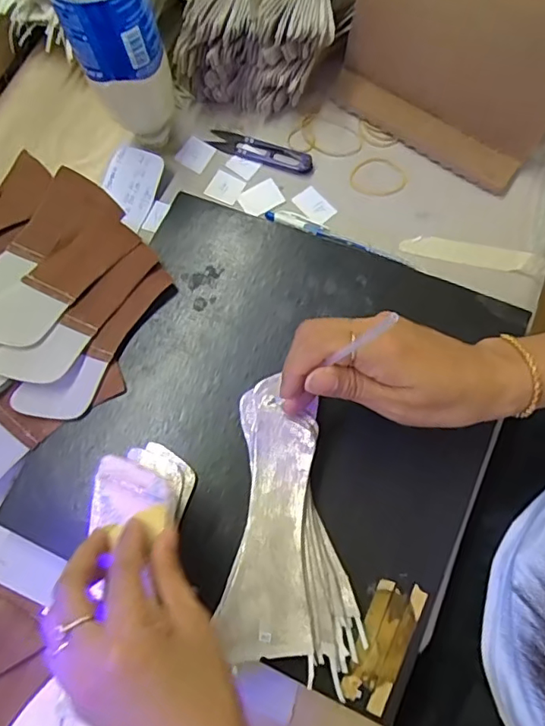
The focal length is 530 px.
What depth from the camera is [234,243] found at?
43.7 cm

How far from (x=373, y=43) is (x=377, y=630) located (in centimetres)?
47.2

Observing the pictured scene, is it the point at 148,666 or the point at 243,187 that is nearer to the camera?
the point at 148,666

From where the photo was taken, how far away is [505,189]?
462 mm

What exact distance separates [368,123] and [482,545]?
0.374m

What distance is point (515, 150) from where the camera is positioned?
45.7 centimetres

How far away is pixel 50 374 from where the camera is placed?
1.293ft

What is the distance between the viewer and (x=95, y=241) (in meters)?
0.447

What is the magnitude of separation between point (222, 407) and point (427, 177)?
0.273 m

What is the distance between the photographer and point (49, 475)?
39.5 centimetres

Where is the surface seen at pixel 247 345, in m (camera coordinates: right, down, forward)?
(-0.019, -0.014, 0.413)

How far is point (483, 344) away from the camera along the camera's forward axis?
0.334 metres

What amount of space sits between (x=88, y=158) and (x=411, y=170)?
0.297 m

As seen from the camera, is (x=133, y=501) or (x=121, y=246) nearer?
(x=133, y=501)

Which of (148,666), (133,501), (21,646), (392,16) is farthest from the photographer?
(392,16)

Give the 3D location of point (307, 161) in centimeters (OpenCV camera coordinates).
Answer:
(3.1, -18.0, 47.4)

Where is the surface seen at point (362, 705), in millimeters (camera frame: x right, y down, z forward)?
(58, 220, 341)

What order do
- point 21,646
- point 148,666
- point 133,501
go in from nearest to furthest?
point 148,666 < point 133,501 < point 21,646

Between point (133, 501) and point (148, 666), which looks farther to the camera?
point (133, 501)

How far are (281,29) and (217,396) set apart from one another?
0.986ft

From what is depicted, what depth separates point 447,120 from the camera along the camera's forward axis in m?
0.470

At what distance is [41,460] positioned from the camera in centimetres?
39.7

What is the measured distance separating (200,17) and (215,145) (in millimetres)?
100
